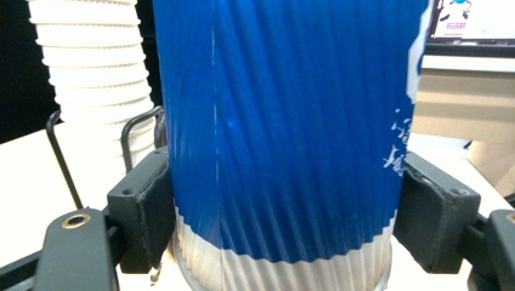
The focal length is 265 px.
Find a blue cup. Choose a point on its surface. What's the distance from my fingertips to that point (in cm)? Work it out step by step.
Where the fingertips would meet: at (277, 160), depth ≈ 11.2 cm
Blue cup: at (286, 135), depth ≈ 5.1 cm
Ahead = object depth − fingertip depth = 5.1 − 11.2 = -6.1 cm
Right of the fingertips ≈ -0.3 cm
Down from the fingertips ≈ -0.8 cm
Distance = √(ahead² + right² + down²) = √((-6.1)² + (-0.3)² + (-0.8)²) = 6.2 cm
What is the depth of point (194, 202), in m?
0.063
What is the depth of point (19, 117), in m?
1.020
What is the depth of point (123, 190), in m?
0.065
